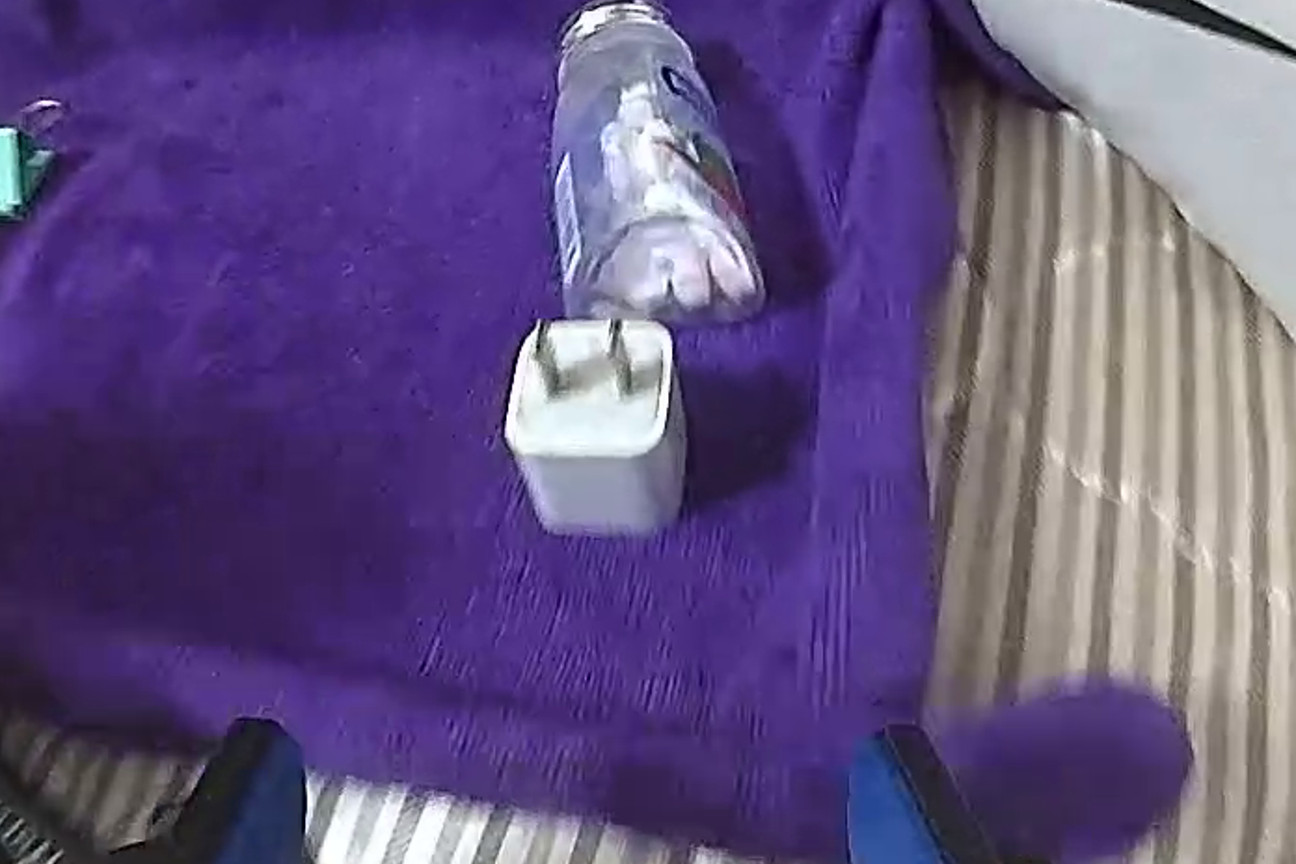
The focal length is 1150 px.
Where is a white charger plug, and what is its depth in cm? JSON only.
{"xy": [591, 418], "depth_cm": 19.2}
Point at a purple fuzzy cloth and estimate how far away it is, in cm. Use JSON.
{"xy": [177, 468], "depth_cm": 23.7}
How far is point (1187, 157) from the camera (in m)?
0.21
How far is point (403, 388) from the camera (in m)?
0.24
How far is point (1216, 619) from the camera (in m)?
0.18
